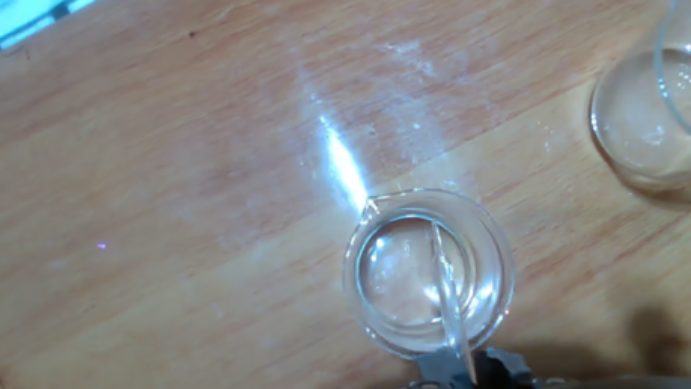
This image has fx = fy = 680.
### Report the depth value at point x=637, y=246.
37 cm

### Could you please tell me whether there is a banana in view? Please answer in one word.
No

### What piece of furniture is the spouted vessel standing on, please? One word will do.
Table

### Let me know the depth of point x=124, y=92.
39 cm

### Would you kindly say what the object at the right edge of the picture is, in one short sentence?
It is a clear glass container, partly cut off by the edge of the picture.

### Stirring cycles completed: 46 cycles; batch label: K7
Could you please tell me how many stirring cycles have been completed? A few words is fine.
46 cycles

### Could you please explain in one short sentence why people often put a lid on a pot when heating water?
A lid keeps heat and steam in, so the water boils sooner.

